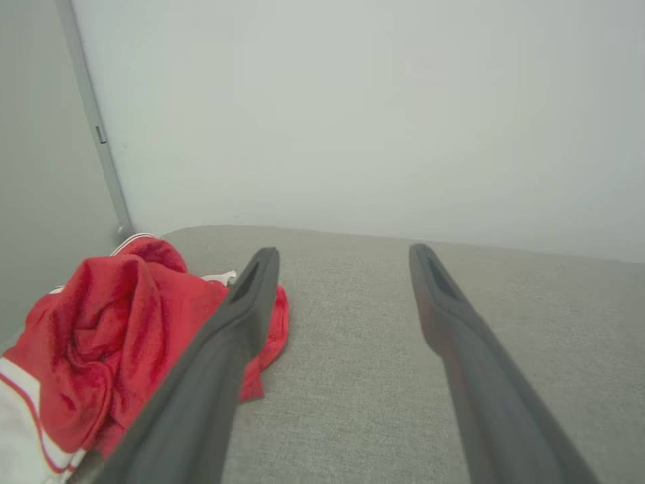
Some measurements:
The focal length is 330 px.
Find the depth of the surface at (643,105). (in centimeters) Roughly 47.3 centimeters.
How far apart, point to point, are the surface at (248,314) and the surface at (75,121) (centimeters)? Looks like 79.9 centimeters.
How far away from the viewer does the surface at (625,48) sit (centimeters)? Roughly 44.9 centimeters from the viewpoint.
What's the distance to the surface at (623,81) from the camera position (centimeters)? It's 46.8 centimeters away.
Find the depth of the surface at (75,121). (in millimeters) Estimated at 676 millimeters.
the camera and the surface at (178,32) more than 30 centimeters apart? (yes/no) yes
